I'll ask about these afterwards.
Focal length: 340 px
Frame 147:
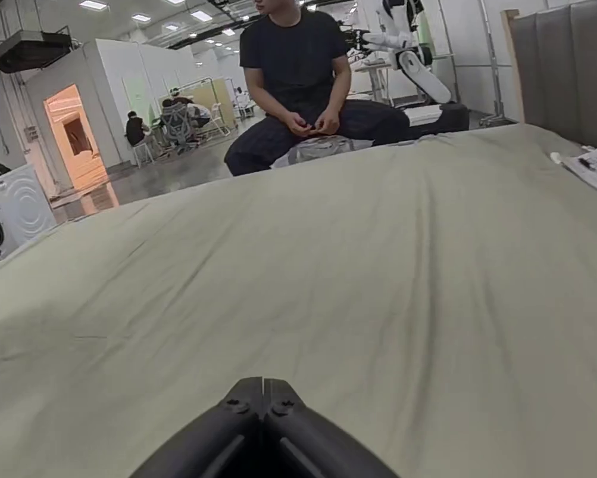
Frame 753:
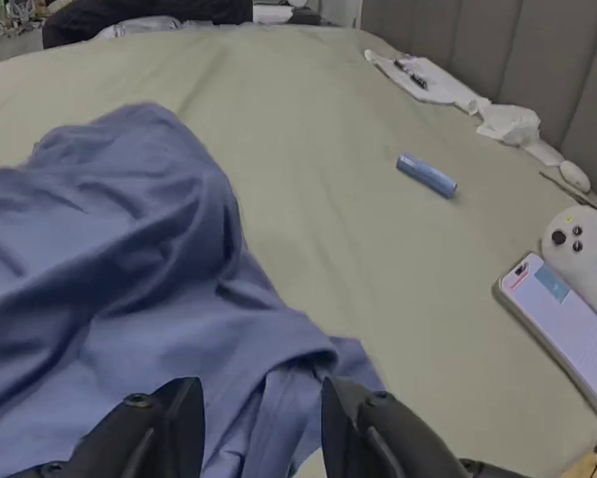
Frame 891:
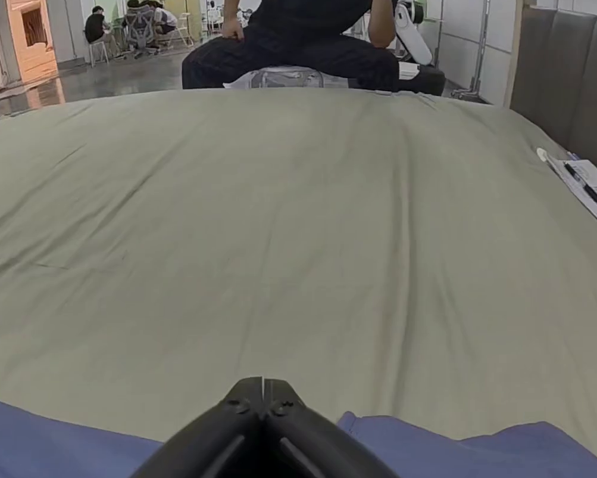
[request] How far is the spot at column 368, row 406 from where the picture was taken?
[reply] ~0.7 feet
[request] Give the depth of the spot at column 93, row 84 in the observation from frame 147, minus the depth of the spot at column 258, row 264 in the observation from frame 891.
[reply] 17.4 feet
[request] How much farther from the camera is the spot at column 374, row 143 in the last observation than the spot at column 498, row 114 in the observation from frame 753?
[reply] 0.5 feet
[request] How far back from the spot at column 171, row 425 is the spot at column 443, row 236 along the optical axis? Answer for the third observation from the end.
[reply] ~0.6 feet
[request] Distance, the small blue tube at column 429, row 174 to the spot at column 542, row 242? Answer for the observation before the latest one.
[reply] ~0.4 feet
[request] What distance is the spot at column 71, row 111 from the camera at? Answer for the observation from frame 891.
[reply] ~2.7 feet
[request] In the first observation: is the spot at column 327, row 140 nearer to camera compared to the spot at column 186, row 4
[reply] yes
